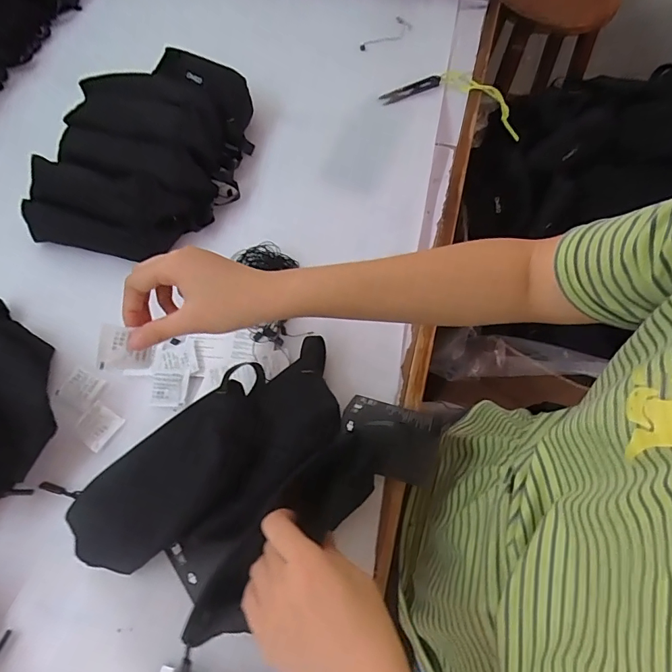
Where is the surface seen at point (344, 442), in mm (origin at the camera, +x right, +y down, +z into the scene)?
(8, 96, 405)

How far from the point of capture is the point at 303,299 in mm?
351

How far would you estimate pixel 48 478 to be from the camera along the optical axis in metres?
0.435

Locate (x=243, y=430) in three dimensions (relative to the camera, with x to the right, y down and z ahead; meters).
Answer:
(-0.086, 0.088, 0.418)

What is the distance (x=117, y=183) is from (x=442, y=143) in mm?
418

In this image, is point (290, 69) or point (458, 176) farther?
point (290, 69)

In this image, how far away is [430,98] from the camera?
0.638m

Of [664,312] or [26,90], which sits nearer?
[664,312]

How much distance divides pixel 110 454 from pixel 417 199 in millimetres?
482

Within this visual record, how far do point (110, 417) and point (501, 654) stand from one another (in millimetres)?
397

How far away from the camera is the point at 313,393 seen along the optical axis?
431 millimetres

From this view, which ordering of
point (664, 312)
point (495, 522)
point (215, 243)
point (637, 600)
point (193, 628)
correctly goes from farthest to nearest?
point (215, 243)
point (495, 522)
point (193, 628)
point (664, 312)
point (637, 600)

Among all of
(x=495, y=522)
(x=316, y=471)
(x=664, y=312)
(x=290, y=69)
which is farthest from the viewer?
(x=290, y=69)

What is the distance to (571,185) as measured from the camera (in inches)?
30.01

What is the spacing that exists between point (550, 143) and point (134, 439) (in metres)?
0.769

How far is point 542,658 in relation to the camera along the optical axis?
10.45 inches

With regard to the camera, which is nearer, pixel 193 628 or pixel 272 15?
pixel 193 628

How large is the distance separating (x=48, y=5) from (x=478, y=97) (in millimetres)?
691

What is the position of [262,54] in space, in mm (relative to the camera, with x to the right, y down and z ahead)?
(-129, -495, 788)

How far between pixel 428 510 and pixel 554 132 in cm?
66.3

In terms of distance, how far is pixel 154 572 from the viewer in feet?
1.311

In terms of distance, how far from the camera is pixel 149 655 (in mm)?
373

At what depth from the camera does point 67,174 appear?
1.669 feet
